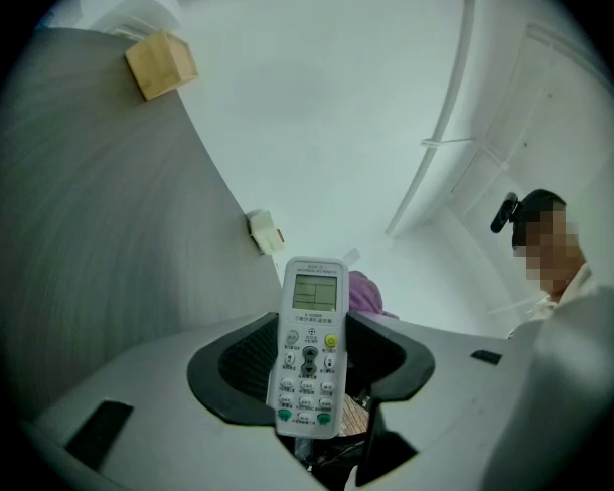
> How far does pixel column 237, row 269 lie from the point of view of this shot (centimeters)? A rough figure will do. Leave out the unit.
42
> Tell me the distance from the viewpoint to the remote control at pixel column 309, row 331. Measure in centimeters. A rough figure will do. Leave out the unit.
10
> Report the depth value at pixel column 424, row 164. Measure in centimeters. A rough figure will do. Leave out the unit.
97
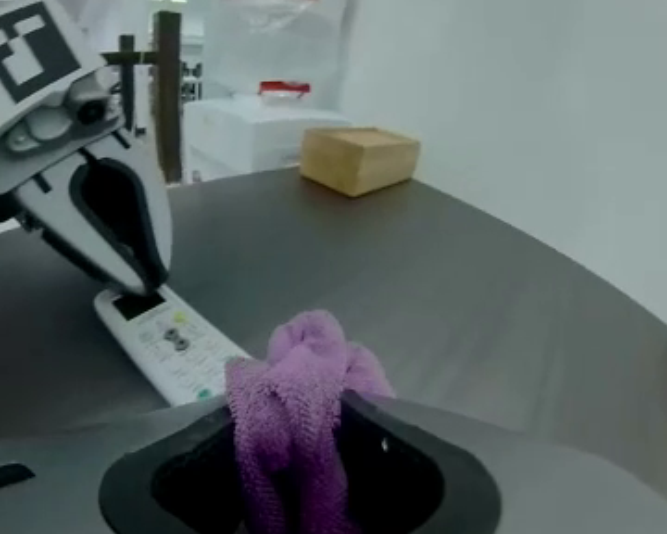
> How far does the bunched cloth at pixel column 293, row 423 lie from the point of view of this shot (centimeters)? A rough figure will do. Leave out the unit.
8
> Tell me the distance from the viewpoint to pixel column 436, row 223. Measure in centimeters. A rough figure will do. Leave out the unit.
42
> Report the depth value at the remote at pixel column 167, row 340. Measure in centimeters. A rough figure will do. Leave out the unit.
15
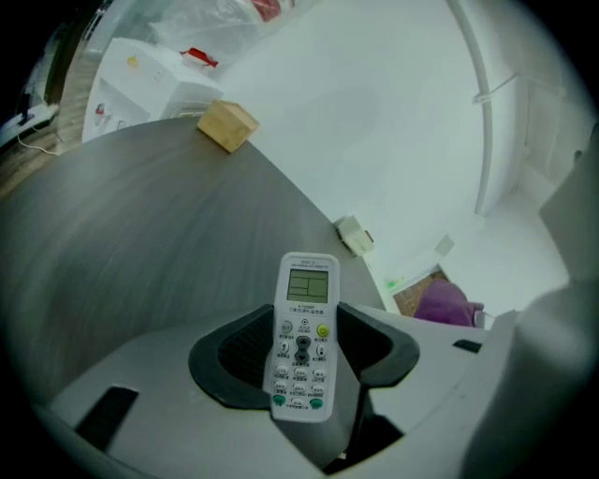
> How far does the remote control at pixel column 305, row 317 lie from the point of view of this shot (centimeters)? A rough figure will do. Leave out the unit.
9
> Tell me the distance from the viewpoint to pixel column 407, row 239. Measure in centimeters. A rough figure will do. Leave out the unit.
105
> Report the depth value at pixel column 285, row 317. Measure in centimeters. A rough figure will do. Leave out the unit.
9
